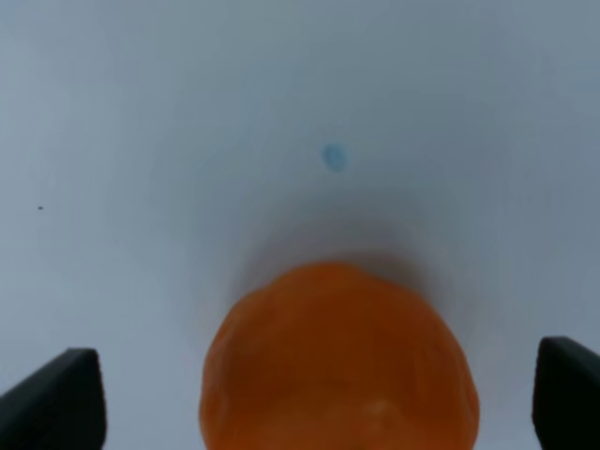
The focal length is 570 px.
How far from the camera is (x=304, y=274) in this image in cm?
18.6

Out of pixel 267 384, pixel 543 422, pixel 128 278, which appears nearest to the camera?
pixel 543 422

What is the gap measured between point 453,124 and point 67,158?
0.12m

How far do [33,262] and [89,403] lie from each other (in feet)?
0.28

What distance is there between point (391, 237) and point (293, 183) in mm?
39

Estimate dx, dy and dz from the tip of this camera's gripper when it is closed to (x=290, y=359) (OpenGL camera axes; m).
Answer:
(-0.006, -0.006, -0.037)

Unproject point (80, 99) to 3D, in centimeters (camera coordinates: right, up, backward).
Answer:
(-6.6, 3.8, -17.1)

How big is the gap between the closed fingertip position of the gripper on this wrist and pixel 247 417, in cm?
4.3

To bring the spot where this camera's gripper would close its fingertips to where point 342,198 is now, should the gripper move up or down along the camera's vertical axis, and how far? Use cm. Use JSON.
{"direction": "up", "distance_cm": 4.0}

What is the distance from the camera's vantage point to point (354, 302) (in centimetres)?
16.8

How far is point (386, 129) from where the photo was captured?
0.18 metres

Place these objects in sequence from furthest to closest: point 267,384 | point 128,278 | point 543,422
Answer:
1. point 128,278
2. point 267,384
3. point 543,422

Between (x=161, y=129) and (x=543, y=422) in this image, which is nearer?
(x=543, y=422)

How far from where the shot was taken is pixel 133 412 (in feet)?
0.68

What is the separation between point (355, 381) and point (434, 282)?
0.207 ft

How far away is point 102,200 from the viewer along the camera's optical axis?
0.18 metres

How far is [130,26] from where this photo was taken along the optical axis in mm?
167

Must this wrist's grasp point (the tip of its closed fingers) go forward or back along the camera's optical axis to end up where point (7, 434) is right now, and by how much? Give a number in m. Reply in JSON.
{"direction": "back", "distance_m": 0.034}

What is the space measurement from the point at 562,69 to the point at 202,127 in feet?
0.38

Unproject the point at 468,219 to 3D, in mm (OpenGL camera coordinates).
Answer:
(57, 3, -196)

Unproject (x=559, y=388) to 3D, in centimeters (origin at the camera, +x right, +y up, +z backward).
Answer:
(4.8, -3.0, -10.8)

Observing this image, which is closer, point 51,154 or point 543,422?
point 543,422

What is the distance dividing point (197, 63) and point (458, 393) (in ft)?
0.40

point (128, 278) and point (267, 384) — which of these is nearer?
point (267, 384)

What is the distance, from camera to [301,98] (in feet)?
0.59

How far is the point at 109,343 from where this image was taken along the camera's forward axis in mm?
197

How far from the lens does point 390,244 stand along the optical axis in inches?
7.71
